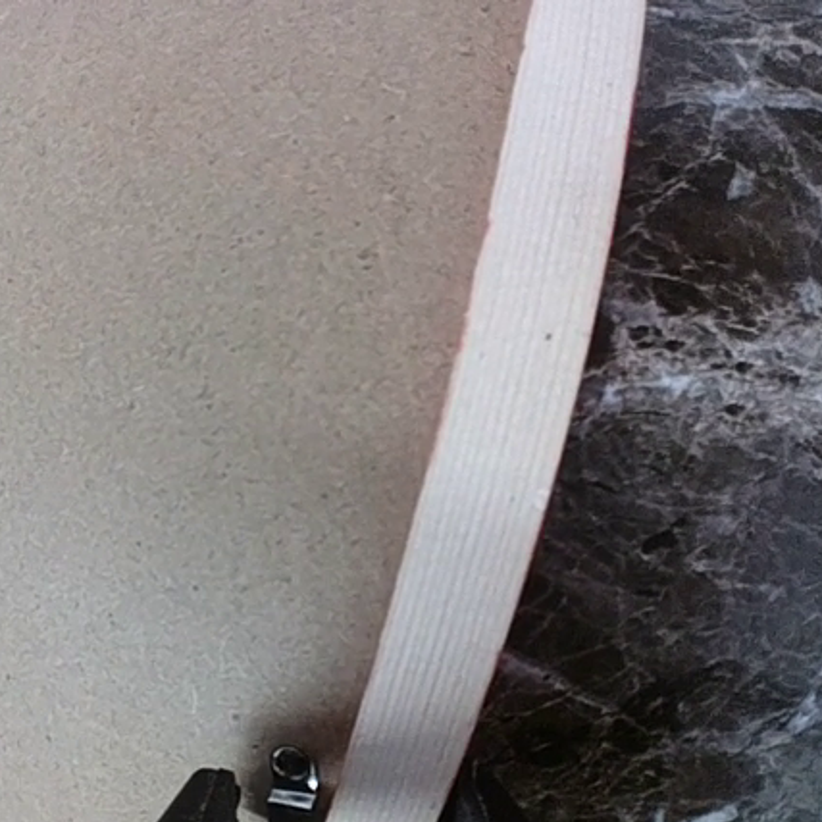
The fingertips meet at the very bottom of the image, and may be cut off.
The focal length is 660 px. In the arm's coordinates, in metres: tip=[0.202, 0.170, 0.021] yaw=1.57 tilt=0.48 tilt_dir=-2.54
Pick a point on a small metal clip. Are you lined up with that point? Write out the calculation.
Small metal clip: at (293, 807)
Where the gripper would land: (341, 797)
Gap right in the picture ≈ -0.010 m
Gap up in the picture ≈ -0.007 m
Picture right, in the arm's axes = (cos(yaw), sin(yaw)) = (cos(1.57), sin(1.57)) = (0.001, 1.000)
Picture up, in the arm's axes = (-sin(yaw), cos(yaw)) = (-1.000, 0.001)
Move = gap right × picture right + gap up × picture up = -0.010 × (0.001, 1.000) + (-0.007) × (-1.000, 0.001) = (0.007, -0.010) m
New position = tip + move = (0.202, 0.170) + (0.007, -0.010) = (0.209, 0.160) m
Length of the move = √(0.007² + (-0.010)²) = 0.012 m
Lined up (within 0.02 m)? 0.012 < 0.02, so yes
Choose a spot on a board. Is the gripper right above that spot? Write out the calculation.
Board: at (516, 374)
Where the gripper would land: (341, 797)
Gap right in the picture ≈ 0.025 m
Gap up in the picture ≈ 0.063 m
Picture right, in the arm's axes = (cos(yaw), sin(yaw)) = (cos(1.57), sin(1.57)) = (0.001, 1.000)
Picture up, in the arm's axes = (-sin(yaw), cos(yaw)) = (-1.000, 0.001)
Move = gap right × picture right + gap up × picture up = 0.025 × (0.001, 1.000) + 0.063 × (-1.000, 0.001) = (-0.063, 0.025) m
New position = tip + move = (0.202, 0.170) + (-0.063, 0.025) = (0.139, 0.195) m
Length of the move = √((-0.063)² + 0.025²) = 0.068 m
Lined up (within 0.02 m)? 0.068 ≥ 0.02, so no
